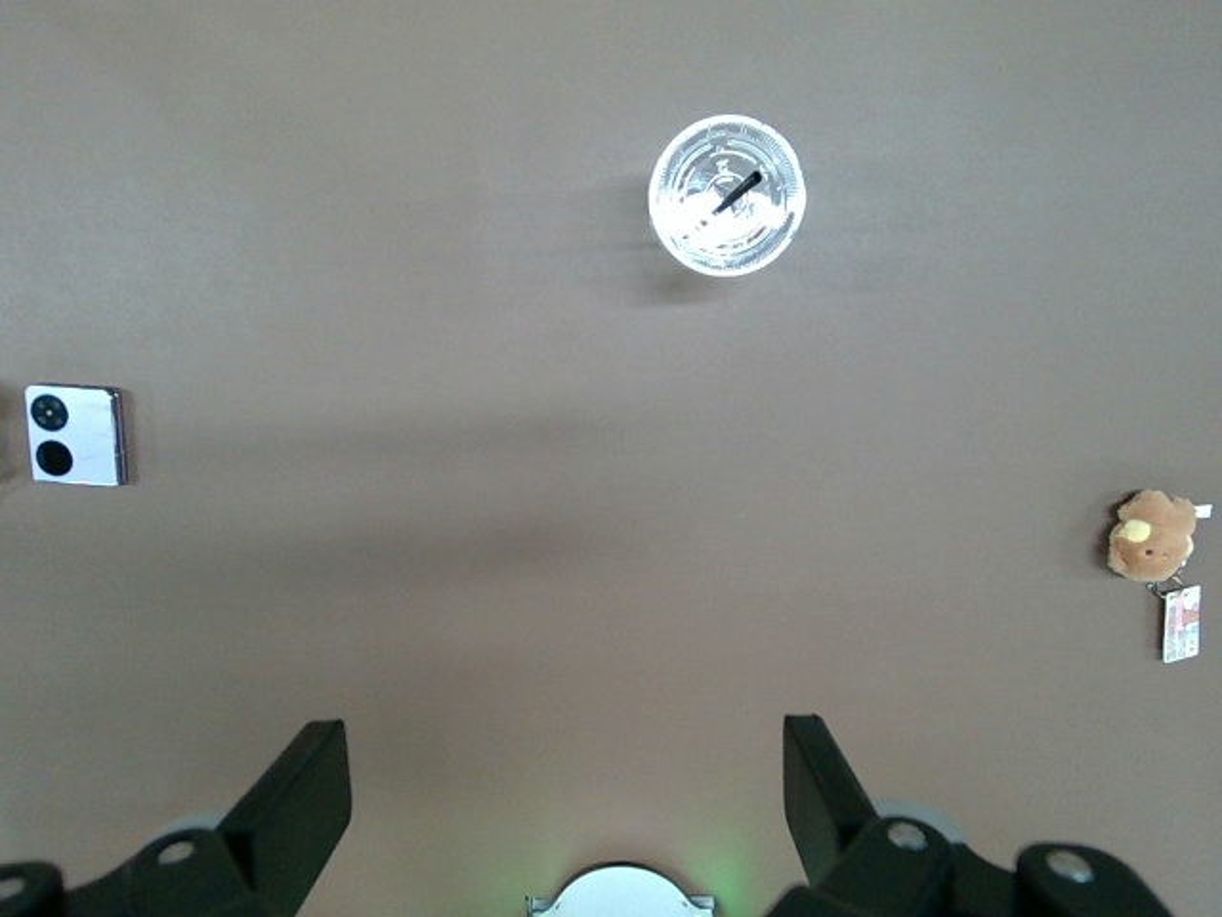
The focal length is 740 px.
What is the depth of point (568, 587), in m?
0.659
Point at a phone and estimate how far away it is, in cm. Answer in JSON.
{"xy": [75, 436], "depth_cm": 62.5}
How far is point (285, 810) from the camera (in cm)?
12.0
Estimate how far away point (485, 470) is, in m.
0.639
